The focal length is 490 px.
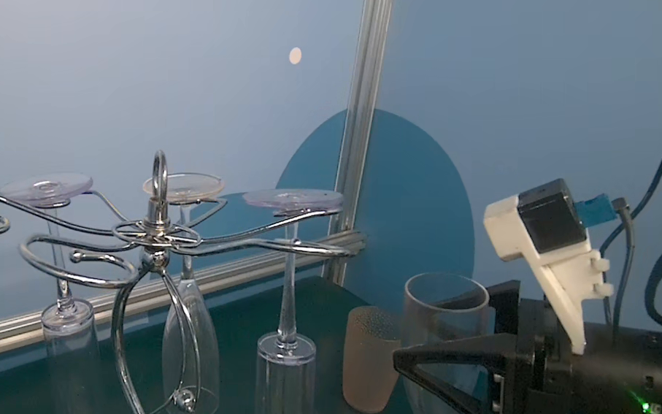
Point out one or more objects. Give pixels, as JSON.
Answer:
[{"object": "wine glass rack", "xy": [157, 235]}]

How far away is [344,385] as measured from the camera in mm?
685

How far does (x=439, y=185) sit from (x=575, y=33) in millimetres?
269

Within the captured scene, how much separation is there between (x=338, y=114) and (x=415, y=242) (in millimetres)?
258

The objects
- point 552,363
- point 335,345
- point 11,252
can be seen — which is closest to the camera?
point 552,363

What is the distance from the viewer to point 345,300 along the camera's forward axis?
93.6 cm

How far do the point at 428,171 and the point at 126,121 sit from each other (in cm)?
51.8

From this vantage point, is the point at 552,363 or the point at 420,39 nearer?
the point at 552,363

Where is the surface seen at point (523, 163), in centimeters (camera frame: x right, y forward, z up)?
(26.3, 81.0, 5.6)

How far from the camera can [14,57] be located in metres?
0.492

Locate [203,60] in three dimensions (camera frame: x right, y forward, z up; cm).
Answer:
(-18.7, 69.0, 19.6)

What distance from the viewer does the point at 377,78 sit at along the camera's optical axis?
3.099 ft

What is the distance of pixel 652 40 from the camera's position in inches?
27.65

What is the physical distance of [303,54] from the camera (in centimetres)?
83.9

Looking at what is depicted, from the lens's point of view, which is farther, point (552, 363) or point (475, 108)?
point (475, 108)

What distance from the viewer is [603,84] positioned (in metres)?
0.737

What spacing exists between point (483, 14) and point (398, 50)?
0.466 ft

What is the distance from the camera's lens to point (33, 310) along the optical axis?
23.35 inches
